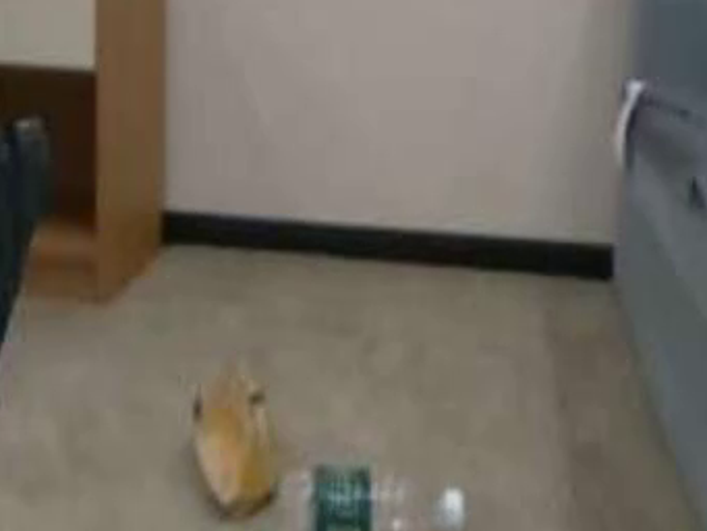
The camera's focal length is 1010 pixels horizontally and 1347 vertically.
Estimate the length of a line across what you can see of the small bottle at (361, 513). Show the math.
Real size ≈ 18.9 cm
Opposite edges: (283, 513), (463, 513)
Size in pixels = 463 − 283 = 180 px
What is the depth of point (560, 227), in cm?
182.9
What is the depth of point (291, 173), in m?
1.859
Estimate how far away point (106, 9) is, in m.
1.554
